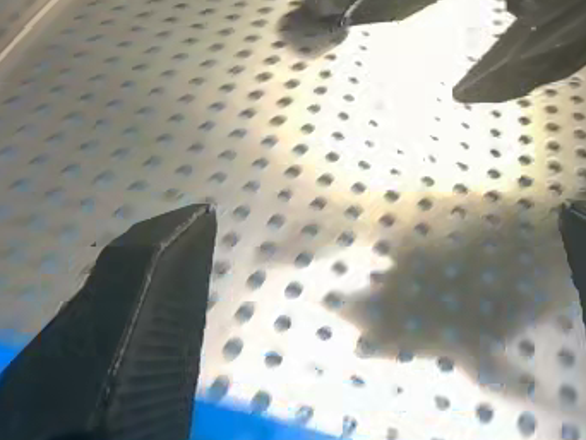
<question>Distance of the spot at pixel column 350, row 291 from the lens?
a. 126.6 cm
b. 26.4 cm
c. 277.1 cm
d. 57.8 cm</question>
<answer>b</answer>
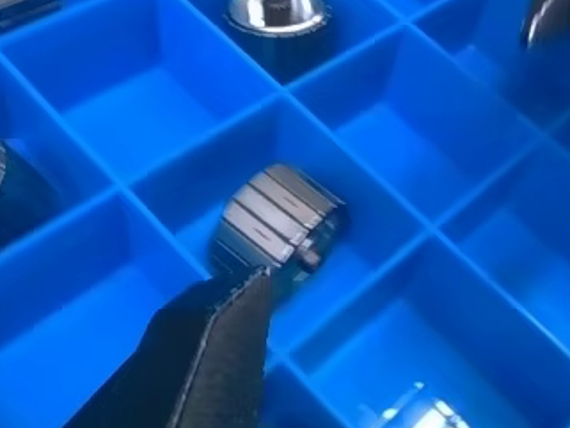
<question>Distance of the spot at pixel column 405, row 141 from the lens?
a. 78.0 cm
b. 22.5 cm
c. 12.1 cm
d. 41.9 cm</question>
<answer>b</answer>
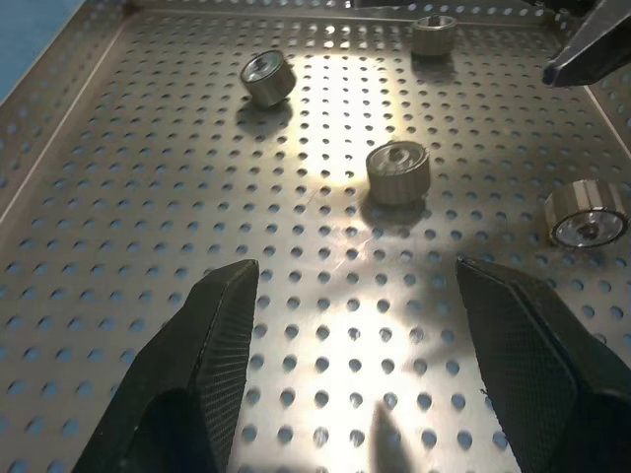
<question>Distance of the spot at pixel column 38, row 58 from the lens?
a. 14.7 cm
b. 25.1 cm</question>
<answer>b</answer>
